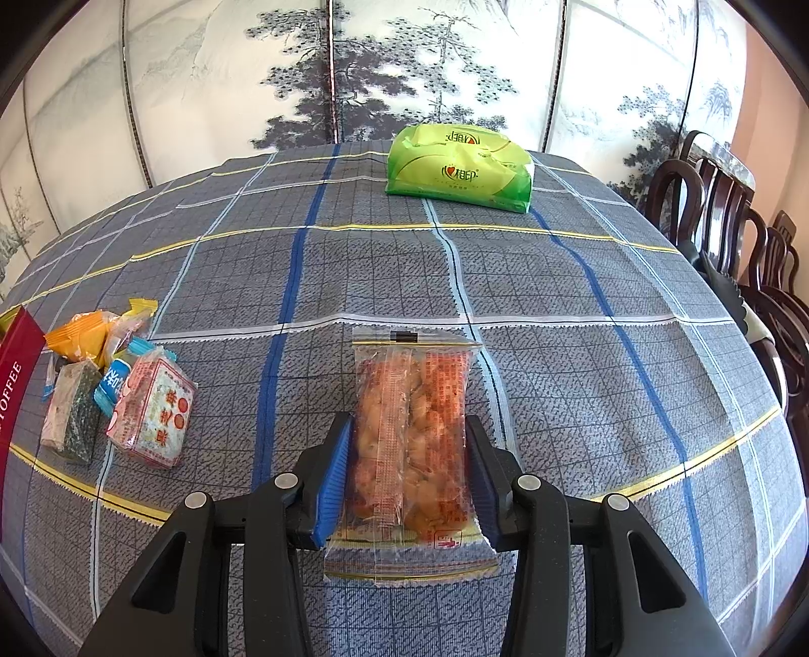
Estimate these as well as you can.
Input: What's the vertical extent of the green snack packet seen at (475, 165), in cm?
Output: Roughly 6.0 centimetres
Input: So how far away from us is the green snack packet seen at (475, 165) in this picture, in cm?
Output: Roughly 23.6 centimetres
